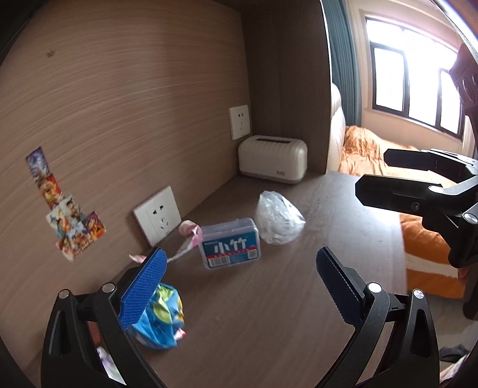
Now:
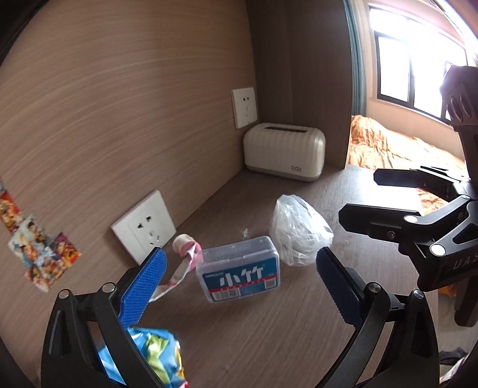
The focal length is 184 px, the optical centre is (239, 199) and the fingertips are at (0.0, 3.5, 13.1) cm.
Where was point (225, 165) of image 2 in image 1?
[222, 170]
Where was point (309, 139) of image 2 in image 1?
[292, 148]
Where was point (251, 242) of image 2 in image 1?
[238, 221]
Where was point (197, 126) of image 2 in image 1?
[201, 137]
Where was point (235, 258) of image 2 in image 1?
[226, 231]
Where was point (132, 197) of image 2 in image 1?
[150, 189]
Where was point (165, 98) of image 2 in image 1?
[178, 115]
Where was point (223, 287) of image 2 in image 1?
[217, 254]
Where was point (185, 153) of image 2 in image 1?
[191, 158]
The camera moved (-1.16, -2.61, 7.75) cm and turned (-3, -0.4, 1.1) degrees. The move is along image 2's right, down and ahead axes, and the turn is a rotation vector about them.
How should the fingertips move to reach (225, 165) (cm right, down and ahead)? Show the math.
Match in image 1: (222, 170)
Lens distortion: small
Without the rotation = (222, 170) rotated by (3, 0.4, -1.1) degrees = (222, 160)
Parallax in y = 160 - 165 = -5 px, too small to triangulate
Estimated depth ~ 36.9 cm
Right of the camera = (x - centre x) * depth / focal length = (225 - 239) * 36.9 / 184 = -2.8 cm
Down from the camera = (y - centre y) * depth / focal length = (165 - 199) * 36.9 / 184 = -6.8 cm
Offset = (right, down, depth) - fingertips = (-2.8, -6.8, 36.9) - (0.0, 3.5, 13.1) = (-2.8, -10.3, 23.8) cm
Would closing now pinch that exact spot? no
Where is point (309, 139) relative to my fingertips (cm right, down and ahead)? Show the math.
Match in image 1: (292, 148)
Lens distortion: too large to triangulate
Estimated depth ~ 31.4 cm
Right of the camera ~ 13.1 cm
Down from the camera ~ -11.2 cm
Offset = (right, down, depth) - fingertips = (13.1, -11.2, 31.4) - (0.0, 3.5, 13.1) = (13.1, -14.7, 18.3) cm
Would closing now pinch that exact spot? no
